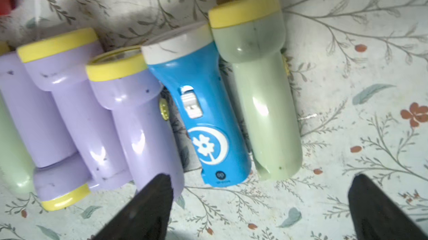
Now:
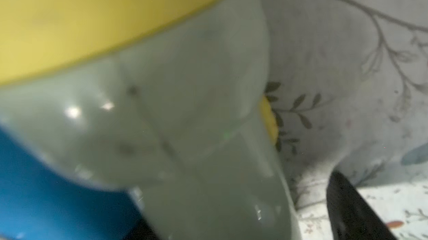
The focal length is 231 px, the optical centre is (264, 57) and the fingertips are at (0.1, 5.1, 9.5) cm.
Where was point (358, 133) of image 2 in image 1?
[329, 84]
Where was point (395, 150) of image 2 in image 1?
[348, 95]
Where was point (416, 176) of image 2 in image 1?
[361, 112]
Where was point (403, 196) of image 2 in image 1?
[357, 126]
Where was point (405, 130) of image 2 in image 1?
[351, 83]
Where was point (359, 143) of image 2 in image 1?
[330, 90]
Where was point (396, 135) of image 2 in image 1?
[347, 85]
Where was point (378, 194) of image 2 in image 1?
[344, 125]
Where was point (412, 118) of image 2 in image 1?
[353, 76]
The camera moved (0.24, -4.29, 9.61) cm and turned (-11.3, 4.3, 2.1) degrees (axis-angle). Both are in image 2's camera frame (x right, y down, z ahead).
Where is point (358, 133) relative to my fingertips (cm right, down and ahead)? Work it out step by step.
Same point in image 1: (329, 84)
Lens distortion: small
Without the rotation = (329, 84) rotated by (11.3, -4.3, -2.1) degrees = (311, 36)
Disparity in y = 36 - 133 = -97 px
Pixels from centre = 36 - 57 = -21 px
Depth = (focal length × move down - pixels from centre × move ahead) / disparity = (231 × (-4.29) - (-21) × 9.61) / (-97) = (-990.99 - (-201.81)) / (-97) = -789.18 / (-97) = 8.1 cm
Right of the camera ≈ 3.3 cm
Down from the camera ≈ 2.5 cm
From the fingertips = (right, down, depth) - fingertips = (3.3, 2.5, 8.1) - (0.1, 5.1, 9.5) = (3.2, -2.6, -1.4) cm
Between the fingers? no
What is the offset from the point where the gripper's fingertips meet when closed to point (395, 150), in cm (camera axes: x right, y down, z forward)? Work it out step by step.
Same point in image 1: (348, 95)
Lens distortion: small
Without the rotation = (348, 95) rotated by (11.3, -4.3, -2.1) degrees = (328, 46)
Disparity in y = 46 - 150 = -104 px
Pixels from centre = 46 - 57 = -11 px
Depth = (focal length × move down - pixels from centre × move ahead) / disparity = (231 × (-4.29) - (-11) × 9.61) / (-104) = (-990.99 - (-105.71)) / (-104) = -885.28 / (-104) = 8.5 cm
Right of the camera ≈ 4.8 cm
Down from the camera ≈ 3.2 cm
From the fingertips = (right, down, depth) - fingertips = (4.8, 3.2, 8.5) - (0.1, 5.1, 9.5) = (4.7, -1.9, -1.0) cm
Between the fingers? no
